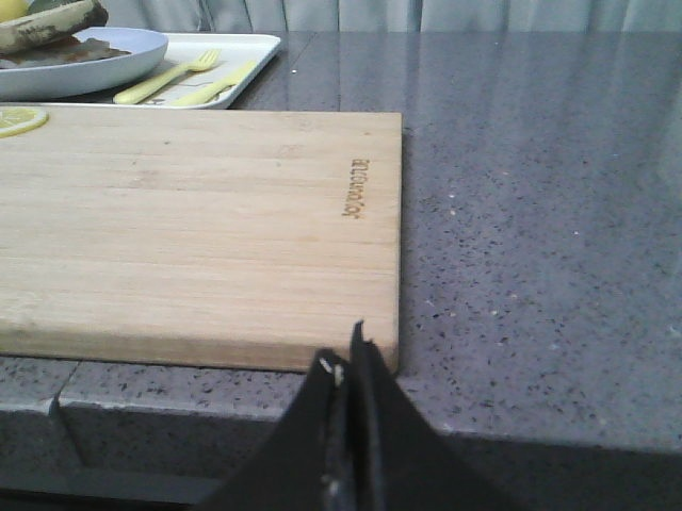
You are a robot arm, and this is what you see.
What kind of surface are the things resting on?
They are on a dark, speckled stone-like countertop.
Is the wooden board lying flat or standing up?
Lying flat
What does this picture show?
A dark gripper points toward a wooden board with a lemon slice on it, with a plate of food and a white tray holding yellow utensils behind it.
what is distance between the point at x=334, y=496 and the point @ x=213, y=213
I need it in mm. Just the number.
210
